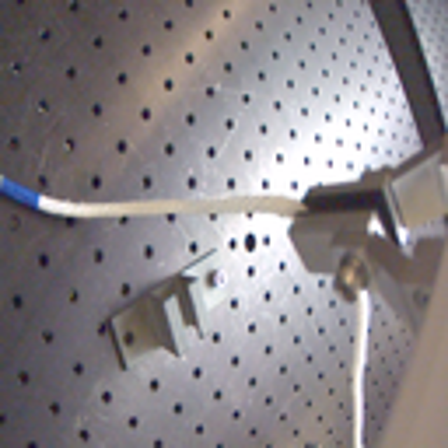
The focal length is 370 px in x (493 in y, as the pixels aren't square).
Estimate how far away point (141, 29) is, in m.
0.233
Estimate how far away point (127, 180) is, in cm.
23.0
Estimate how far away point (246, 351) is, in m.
0.289
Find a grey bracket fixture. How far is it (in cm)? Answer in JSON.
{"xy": [162, 316], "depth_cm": 22.2}
